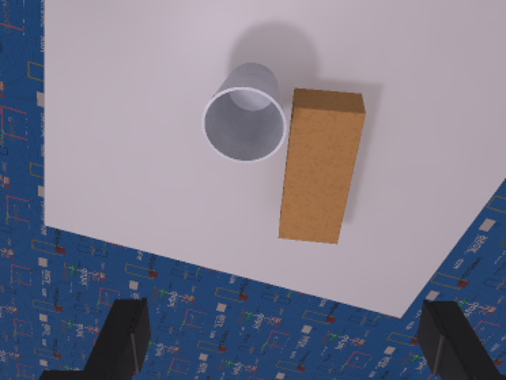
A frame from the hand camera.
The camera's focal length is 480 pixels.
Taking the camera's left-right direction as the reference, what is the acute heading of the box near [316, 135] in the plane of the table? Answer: 87 degrees
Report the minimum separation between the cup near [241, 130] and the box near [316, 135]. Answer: 1.1 cm
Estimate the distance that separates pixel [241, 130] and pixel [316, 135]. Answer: 8.3 cm
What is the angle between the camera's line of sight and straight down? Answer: 37 degrees
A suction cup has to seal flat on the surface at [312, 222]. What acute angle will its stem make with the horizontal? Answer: 90 degrees
